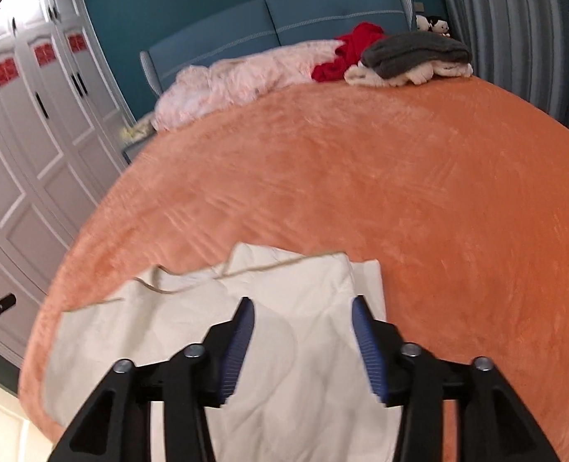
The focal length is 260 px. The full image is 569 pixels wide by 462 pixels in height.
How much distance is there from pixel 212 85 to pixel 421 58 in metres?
1.047

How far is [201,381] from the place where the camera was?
0.214ft

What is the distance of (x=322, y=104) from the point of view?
0.801m

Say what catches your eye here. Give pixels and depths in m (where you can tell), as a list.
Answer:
- striped curtain (551, 49)
- red garment (352, 49): 0.988 m
- blue headboard (302, 20): 1.219 m
- pink blanket (240, 78): 1.171 m
- bed cover (427, 173): 0.390 m

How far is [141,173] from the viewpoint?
3.015 feet

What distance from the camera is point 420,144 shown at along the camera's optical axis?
1.515 feet

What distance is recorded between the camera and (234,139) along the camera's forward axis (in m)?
0.788

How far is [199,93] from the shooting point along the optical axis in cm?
122.4

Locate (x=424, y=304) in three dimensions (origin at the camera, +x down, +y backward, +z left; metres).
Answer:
(0.081, -0.239, -0.151)

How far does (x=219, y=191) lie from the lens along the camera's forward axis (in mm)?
564

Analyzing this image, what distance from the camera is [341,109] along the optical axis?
71.8 cm

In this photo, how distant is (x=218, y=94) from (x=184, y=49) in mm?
675

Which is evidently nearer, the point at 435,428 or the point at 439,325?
the point at 435,428

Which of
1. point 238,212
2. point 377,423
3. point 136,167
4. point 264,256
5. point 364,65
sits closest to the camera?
point 377,423

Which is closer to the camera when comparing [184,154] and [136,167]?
[184,154]

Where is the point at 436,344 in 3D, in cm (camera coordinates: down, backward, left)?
(11.4, -20.3, -15.0)

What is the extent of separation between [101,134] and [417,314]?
2.192m

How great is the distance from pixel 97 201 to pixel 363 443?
1928mm
